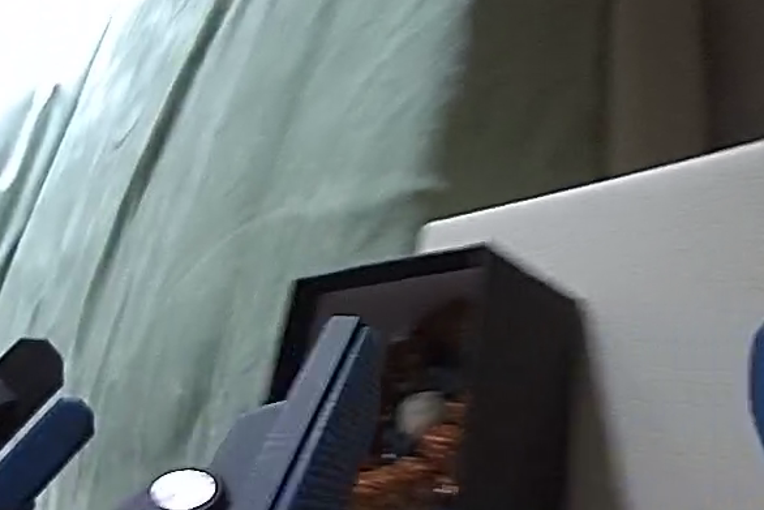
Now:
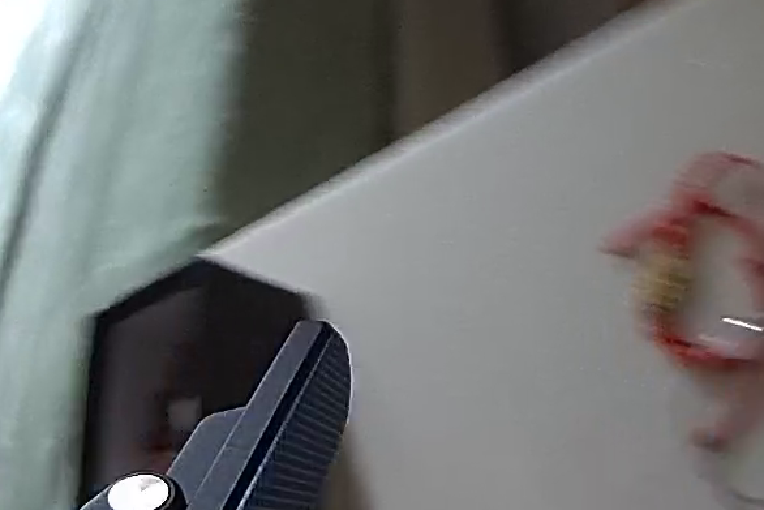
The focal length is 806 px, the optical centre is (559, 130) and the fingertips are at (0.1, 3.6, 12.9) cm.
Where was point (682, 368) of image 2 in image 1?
out of view
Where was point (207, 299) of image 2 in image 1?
[487, 292]
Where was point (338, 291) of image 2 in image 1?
[617, 299]
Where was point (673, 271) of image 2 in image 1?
out of view
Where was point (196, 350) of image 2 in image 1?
[458, 345]
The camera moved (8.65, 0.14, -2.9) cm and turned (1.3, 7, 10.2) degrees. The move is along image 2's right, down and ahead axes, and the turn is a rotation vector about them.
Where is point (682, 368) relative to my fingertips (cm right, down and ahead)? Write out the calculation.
Match in image 1: out of view, so can't triangulate
Depth by eye ≈ 21.4 cm
Right of the camera ≈ 3.4 cm
Down from the camera ≈ 6.6 cm
From the fingertips = (right, down, depth) - fingertips = (3.4, 6.6, 21.4) - (0.1, 3.6, 12.9) = (3.3, 3.0, 8.5) cm
Between the fingers? no
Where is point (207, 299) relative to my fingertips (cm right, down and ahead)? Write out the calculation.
Match in image 1: (487, 292)
Lens distortion: too large to triangulate
Depth by eye ≈ 26.9 cm
Right of the camera ≈ -12.8 cm
Down from the camera ≈ 6.2 cm
From the fingertips = (right, down, depth) - fingertips = (-12.8, 6.2, 26.9) - (0.1, 3.6, 12.9) = (-12.9, 2.6, 14.0) cm
Between the fingers? no
